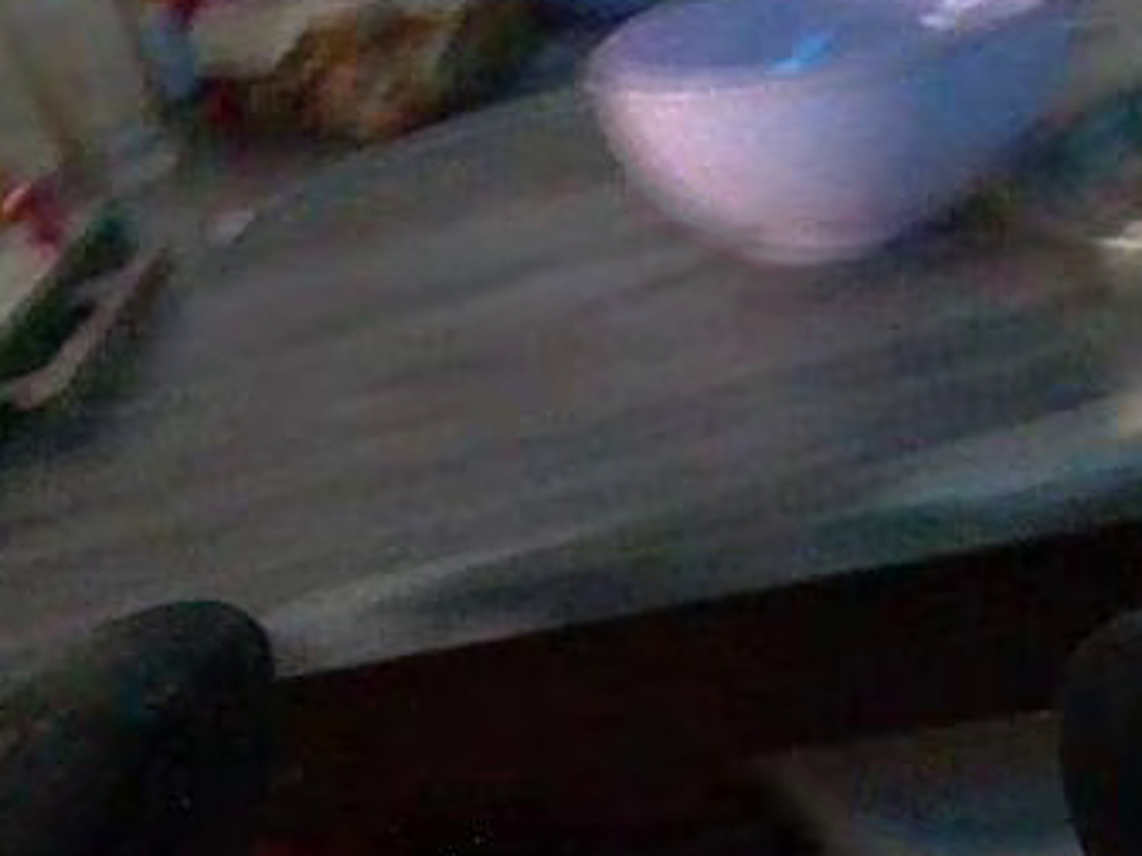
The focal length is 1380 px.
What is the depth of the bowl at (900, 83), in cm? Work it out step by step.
Physical span ≈ 12.0 cm
Edges: (631, 173), (1073, 26)
Span in pixels = √((1073 - 631)² + (173 - 26)²) = 466 px
Distance from the camera = focal length · physical span / span in pixels = 1380 · 12.0 / 466 = 35.5 cm
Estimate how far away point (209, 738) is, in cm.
8.5
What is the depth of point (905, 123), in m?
0.348
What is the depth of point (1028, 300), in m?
0.343
